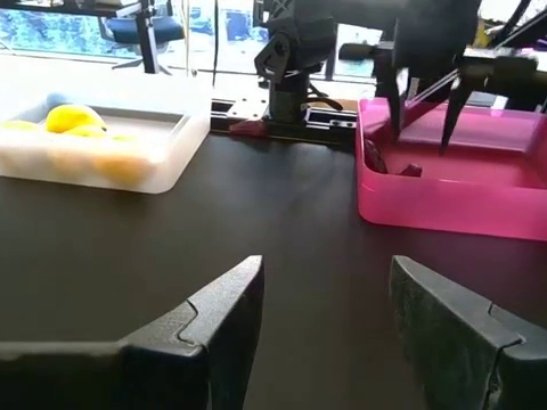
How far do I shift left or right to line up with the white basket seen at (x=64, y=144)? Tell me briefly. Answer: 249 millimeters to the left, approximately.
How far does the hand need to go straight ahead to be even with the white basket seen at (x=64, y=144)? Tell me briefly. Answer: 278 millimeters more.
